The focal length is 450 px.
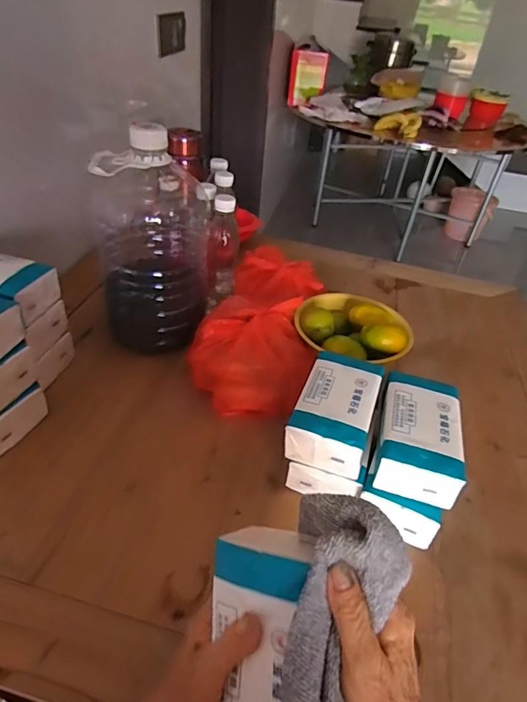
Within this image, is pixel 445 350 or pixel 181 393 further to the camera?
pixel 445 350

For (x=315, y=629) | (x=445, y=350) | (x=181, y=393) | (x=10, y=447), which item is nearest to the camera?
(x=315, y=629)

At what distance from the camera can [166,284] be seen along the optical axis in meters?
0.710

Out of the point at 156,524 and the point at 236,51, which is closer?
the point at 156,524

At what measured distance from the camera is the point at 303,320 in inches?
27.62

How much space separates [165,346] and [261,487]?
0.299 m

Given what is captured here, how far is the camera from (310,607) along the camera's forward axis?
28.1cm

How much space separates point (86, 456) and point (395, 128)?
2399 mm

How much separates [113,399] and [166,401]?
0.076 meters

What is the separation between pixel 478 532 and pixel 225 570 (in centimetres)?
37.0

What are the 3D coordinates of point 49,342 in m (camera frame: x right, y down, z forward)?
(-0.308, -0.012, 0.653)

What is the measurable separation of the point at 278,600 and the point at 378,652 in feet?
0.223

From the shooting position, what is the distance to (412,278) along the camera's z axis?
3.415 feet

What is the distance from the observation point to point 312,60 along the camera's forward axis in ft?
8.080

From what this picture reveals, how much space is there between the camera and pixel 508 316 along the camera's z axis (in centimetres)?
94.1

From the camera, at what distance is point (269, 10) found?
80.35 inches

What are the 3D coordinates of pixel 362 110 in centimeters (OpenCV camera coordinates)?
(54.4, -132.5, 249.0)

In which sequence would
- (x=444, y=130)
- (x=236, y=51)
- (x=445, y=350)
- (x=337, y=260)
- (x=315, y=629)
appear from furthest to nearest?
(x=444, y=130) > (x=236, y=51) > (x=337, y=260) > (x=445, y=350) > (x=315, y=629)

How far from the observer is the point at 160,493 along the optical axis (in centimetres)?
55.7

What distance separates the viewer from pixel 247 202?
8.125 ft

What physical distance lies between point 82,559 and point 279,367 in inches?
13.17

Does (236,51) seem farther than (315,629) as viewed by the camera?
Yes

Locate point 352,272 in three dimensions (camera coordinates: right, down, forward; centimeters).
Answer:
(21.0, -18.4, 106.2)
